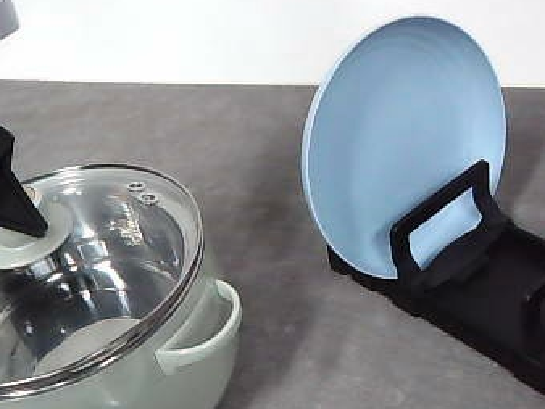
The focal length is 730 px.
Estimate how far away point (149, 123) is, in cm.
90.2
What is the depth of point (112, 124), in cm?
92.2
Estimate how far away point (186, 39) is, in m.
0.909
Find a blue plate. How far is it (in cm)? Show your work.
Location: (408, 108)
Endpoints: (313, 214), (487, 63)
Span in pixels = √((487 - 313)² + (214 - 63)²) = 230 px
Real span ≈ 19.1 cm
Depth = focal length · real span / span in pixels = 730 · 19.1 / 230 = 60.6 cm
